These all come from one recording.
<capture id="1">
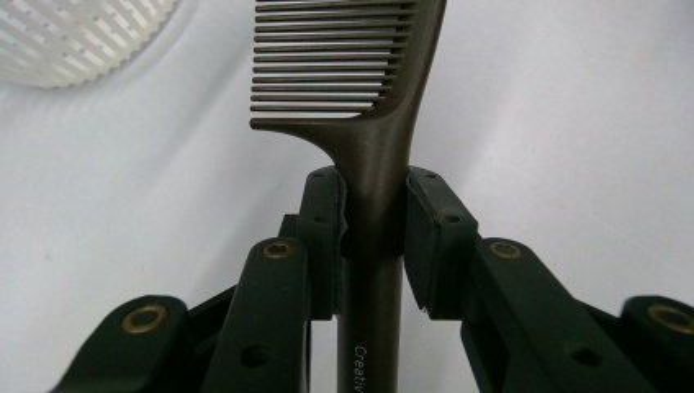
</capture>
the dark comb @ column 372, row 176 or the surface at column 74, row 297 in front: the dark comb @ column 372, row 176
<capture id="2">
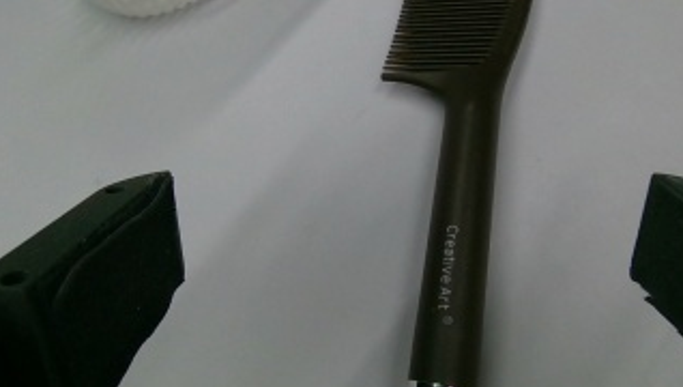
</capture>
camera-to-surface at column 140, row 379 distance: 16.0cm
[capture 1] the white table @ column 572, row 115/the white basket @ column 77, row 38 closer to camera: the white basket
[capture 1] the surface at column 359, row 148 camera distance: 9.1cm
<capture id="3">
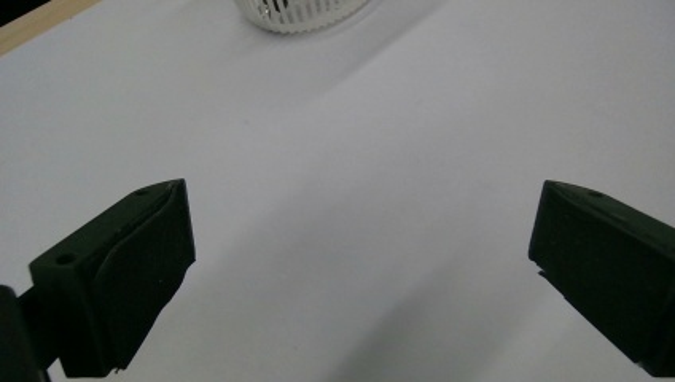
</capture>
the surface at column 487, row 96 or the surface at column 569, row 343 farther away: the surface at column 487, row 96
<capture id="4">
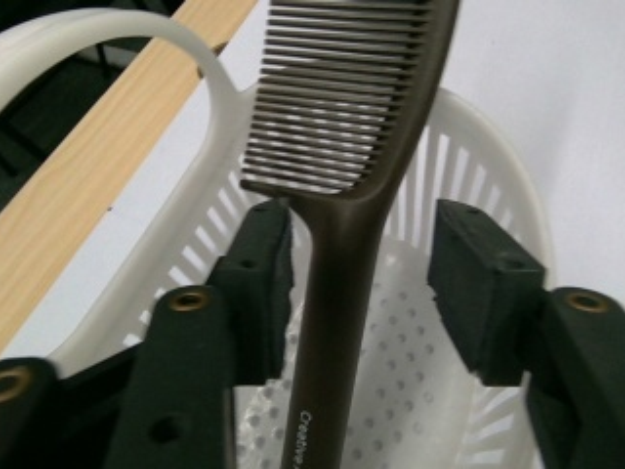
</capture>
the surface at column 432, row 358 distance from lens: 16.3cm
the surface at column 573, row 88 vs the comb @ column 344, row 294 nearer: the comb @ column 344, row 294
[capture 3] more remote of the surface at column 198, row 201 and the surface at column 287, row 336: the surface at column 198, row 201
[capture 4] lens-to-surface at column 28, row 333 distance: 21.5cm
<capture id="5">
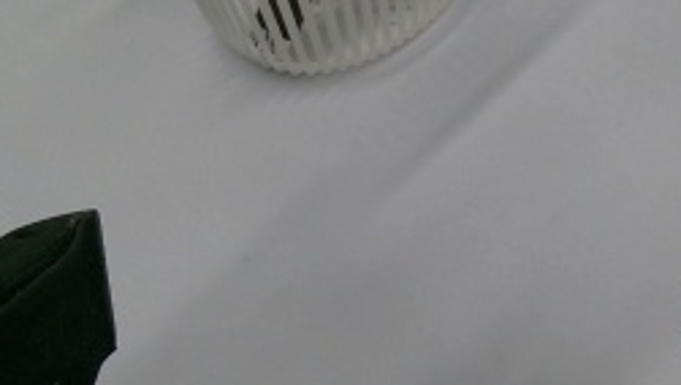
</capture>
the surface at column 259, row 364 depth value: 19.6cm
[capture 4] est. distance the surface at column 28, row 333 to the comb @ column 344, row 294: 19.0cm
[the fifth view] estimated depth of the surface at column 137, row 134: 25.4cm
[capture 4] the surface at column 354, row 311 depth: 10.1cm
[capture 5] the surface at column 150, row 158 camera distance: 24.6cm
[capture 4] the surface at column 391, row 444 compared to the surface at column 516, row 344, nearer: the surface at column 516, row 344
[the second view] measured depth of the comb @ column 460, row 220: 13.7cm
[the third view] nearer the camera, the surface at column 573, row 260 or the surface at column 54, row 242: the surface at column 573, row 260
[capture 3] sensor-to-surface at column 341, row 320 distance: 16.1cm
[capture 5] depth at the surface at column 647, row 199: 20.2cm
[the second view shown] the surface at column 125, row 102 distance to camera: 20.9cm
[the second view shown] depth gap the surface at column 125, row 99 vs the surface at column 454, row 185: 6.7cm
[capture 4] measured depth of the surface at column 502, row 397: 15.5cm
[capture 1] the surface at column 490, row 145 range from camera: 17.4cm
